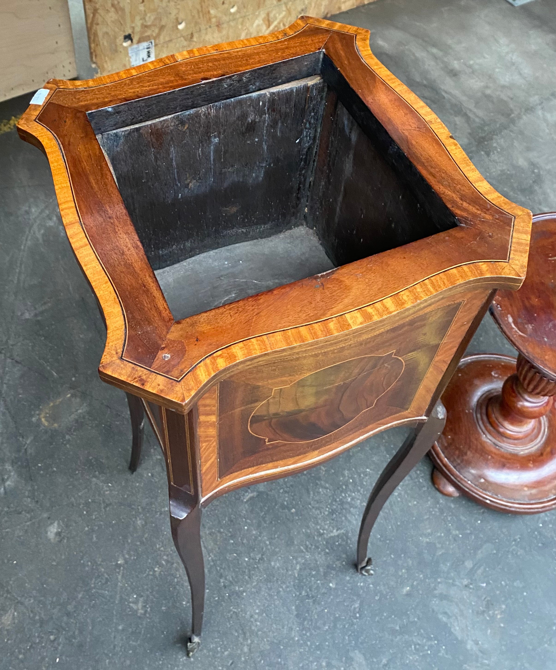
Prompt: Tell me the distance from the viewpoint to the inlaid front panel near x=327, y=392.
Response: The inlaid front panel near x=327, y=392 is at a depth of 99.3 cm.

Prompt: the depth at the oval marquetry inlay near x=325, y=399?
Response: From where the picture was taken, the oval marquetry inlay near x=325, y=399 is about 100.5 cm away.

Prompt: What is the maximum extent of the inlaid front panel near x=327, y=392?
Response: Based on the photo, the length of the inlaid front panel near x=327, y=392 is estimated at 34.3 cm.

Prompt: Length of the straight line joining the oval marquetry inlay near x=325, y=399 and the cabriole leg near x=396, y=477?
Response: From the oval marquetry inlay near x=325, y=399 to the cabriole leg near x=396, y=477 it is 25.1 cm.

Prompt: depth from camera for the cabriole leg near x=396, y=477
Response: The estimated depth of the cabriole leg near x=396, y=477 from the camera is 120.7 cm.

